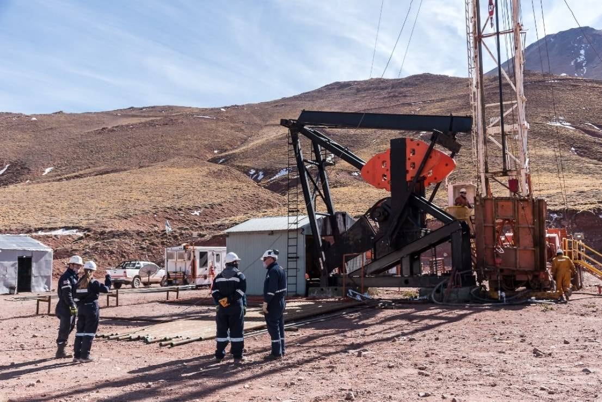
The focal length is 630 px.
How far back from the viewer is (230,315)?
9117mm

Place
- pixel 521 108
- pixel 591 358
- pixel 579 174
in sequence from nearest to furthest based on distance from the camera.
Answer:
pixel 591 358, pixel 521 108, pixel 579 174

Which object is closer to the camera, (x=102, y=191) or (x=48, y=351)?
(x=48, y=351)

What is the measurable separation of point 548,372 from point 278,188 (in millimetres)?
63390

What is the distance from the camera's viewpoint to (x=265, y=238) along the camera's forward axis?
2270cm

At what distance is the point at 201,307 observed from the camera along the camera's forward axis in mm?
18672

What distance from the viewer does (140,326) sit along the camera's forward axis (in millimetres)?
14094

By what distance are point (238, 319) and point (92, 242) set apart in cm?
3787

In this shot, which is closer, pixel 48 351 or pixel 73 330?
pixel 48 351

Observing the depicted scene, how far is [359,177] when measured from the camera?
67500mm

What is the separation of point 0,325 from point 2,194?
56.6 m

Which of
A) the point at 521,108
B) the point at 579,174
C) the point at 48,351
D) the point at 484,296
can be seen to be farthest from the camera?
the point at 579,174

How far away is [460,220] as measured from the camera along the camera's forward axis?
17.1 metres

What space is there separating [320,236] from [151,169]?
61204 millimetres

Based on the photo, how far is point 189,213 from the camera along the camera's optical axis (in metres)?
54.7

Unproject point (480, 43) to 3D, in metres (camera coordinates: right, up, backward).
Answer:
(7.11, 6.23, -24.92)

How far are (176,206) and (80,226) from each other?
9.85 metres

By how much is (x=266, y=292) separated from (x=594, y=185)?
4339 cm

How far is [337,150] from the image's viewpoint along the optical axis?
63.0 feet

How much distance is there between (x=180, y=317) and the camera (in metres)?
15.6

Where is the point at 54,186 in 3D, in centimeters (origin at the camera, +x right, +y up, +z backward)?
(-2789, 166, -7106)

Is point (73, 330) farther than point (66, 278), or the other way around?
point (73, 330)

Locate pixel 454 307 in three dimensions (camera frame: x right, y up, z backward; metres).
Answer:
(3.75, -2.60, -15.33)
